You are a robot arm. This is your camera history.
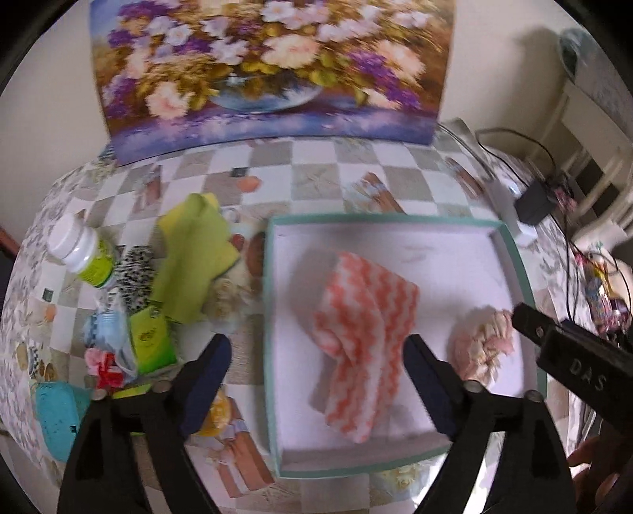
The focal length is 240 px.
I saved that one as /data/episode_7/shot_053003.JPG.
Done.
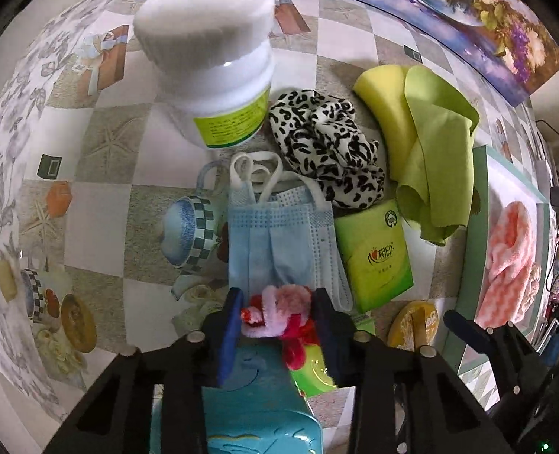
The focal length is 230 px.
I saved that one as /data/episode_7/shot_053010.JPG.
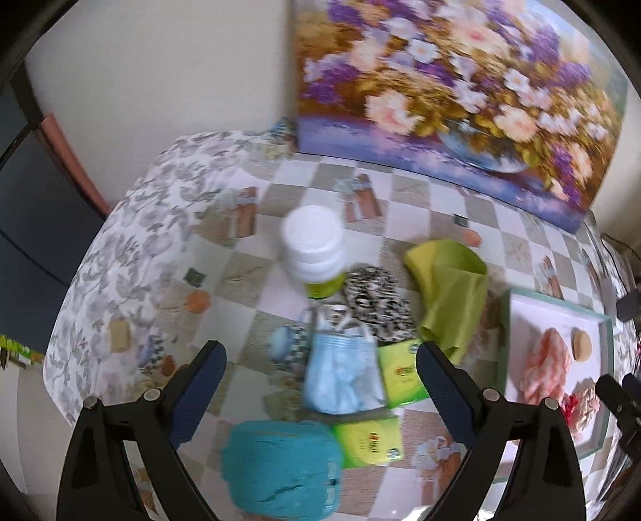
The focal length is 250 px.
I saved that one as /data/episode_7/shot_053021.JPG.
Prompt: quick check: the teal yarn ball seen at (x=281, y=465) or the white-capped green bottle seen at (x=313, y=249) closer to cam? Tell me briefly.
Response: Should be the teal yarn ball.

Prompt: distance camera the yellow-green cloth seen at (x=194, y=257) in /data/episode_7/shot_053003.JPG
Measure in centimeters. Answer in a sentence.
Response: It's 18.7 centimeters away.

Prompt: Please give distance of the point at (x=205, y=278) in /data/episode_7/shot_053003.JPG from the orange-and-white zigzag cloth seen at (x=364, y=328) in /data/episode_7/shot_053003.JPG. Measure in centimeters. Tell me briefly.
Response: About 13.7 centimeters.

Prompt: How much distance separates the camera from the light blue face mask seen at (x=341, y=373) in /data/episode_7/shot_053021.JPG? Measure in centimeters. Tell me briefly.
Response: Maybe 22.0 centimeters.

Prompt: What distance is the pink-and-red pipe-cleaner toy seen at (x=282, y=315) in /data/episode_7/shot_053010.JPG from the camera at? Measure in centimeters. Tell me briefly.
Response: Somewhere near 10.7 centimeters.

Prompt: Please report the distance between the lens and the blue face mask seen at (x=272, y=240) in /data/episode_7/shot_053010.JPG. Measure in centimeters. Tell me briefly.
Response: Close to 12.6 centimeters.

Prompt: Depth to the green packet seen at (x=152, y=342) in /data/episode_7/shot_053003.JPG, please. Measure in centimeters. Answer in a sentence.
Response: I'd estimate 18.1 centimeters.

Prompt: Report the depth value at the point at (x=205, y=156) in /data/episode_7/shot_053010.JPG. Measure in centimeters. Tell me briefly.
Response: Somewhere near 14.3 centimeters.

